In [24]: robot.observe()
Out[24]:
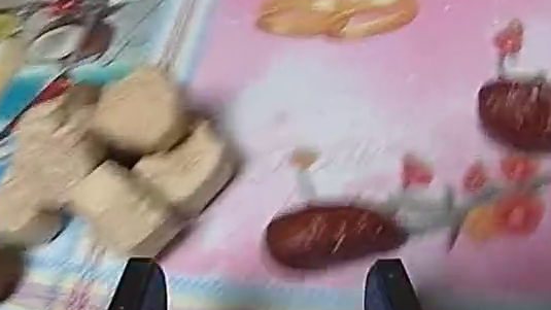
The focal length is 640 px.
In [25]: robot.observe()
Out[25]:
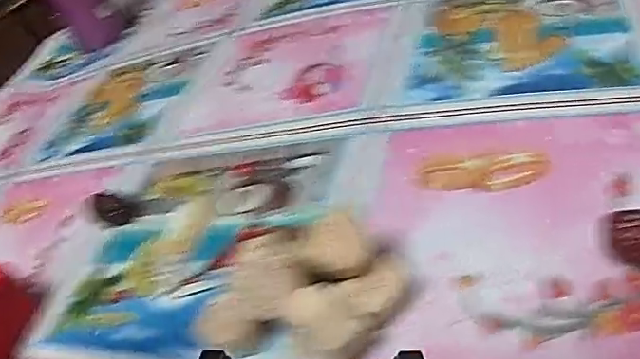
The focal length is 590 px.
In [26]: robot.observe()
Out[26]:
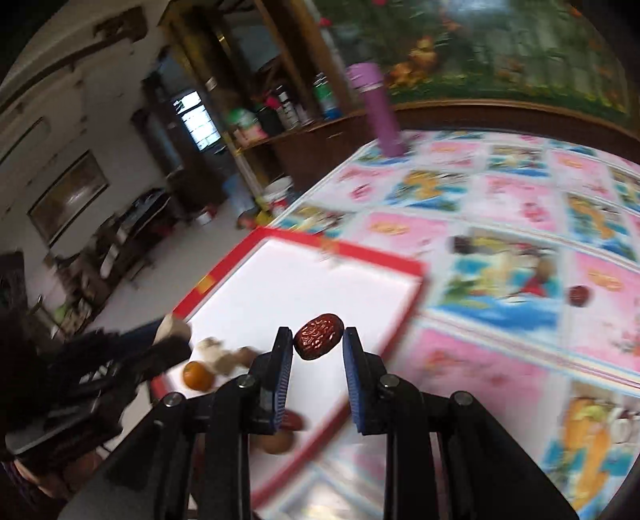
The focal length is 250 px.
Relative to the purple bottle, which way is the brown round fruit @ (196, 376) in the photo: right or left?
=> Left
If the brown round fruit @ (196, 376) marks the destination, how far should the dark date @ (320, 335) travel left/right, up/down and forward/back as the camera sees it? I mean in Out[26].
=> Left: 122 mm / down: 74 mm / forward: 90 mm
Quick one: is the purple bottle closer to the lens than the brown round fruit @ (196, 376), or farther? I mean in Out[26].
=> Farther
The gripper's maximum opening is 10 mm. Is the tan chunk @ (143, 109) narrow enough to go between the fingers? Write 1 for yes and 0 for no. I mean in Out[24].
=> 0
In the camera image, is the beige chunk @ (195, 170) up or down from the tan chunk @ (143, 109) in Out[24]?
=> Down
